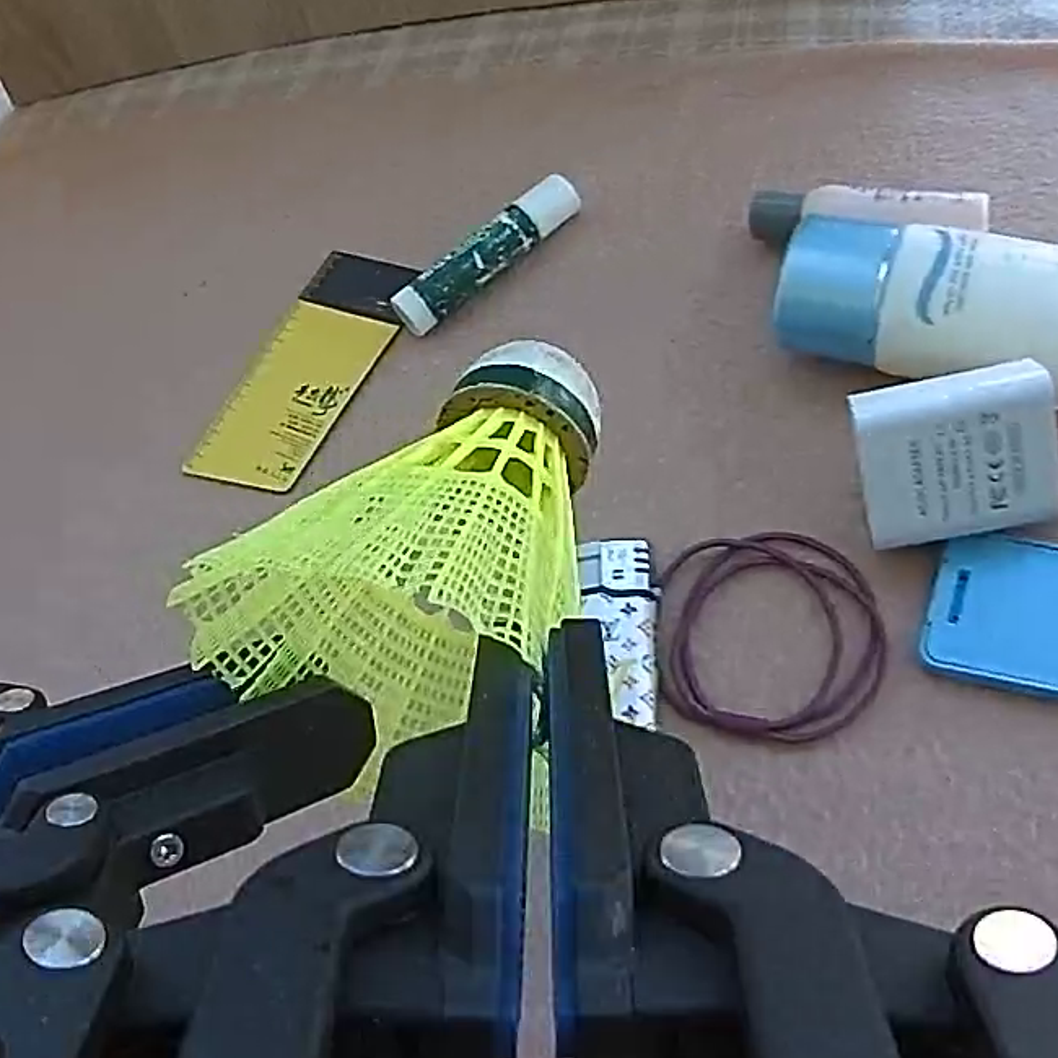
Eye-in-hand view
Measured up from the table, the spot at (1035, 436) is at 0.028 m.
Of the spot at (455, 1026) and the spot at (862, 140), the spot at (862, 140) is lower.
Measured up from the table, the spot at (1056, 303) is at 0.027 m.
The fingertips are 0.105 m off the table.
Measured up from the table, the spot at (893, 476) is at 0.025 m.
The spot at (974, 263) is 0.029 m above the table.
